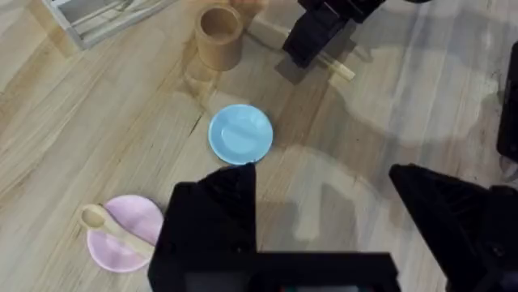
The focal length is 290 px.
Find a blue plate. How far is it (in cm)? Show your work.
Location: (239, 128)
Opposite edges: (208, 135), (272, 135)
Apparent span = 272 - 208 = 64 px
Physical span ~ 7.9 cm
Depth = focal length * physical span / apparent span = 290 * 7.9 / 64 = 35.8 cm
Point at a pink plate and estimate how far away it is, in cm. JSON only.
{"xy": [135, 212], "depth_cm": 32.3}
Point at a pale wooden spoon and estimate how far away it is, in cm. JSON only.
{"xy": [95, 219], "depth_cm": 30.8}
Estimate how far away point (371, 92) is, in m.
0.412
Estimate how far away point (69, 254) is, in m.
0.311
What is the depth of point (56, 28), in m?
0.391
